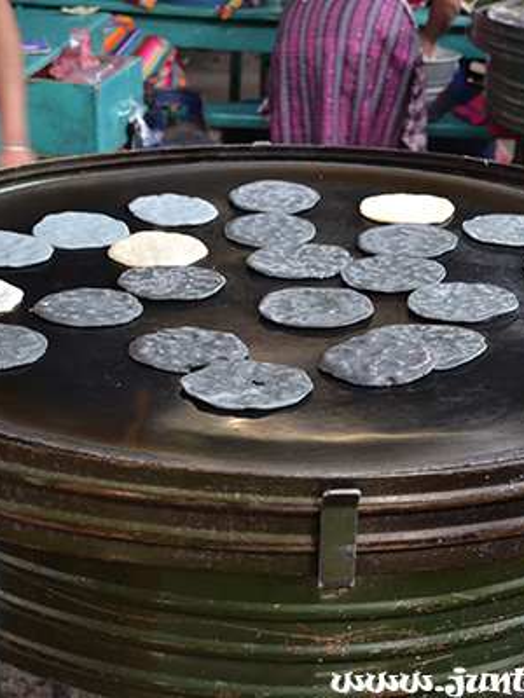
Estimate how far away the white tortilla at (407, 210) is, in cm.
212.3
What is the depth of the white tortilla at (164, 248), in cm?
191.1
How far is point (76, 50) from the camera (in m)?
4.512
